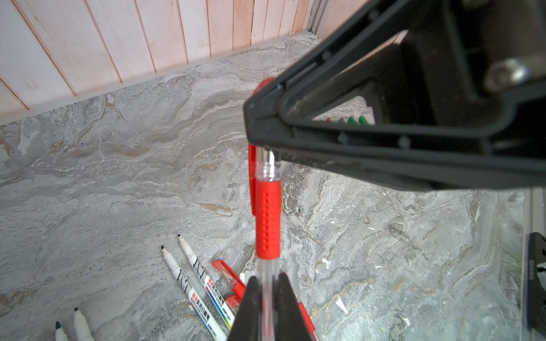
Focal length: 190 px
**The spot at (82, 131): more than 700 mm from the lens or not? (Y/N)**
N.

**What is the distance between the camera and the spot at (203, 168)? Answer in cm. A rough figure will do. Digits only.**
30

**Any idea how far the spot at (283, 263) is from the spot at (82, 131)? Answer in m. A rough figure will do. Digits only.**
0.34

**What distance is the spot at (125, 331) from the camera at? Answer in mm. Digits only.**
189

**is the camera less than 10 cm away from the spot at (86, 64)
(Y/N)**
N.

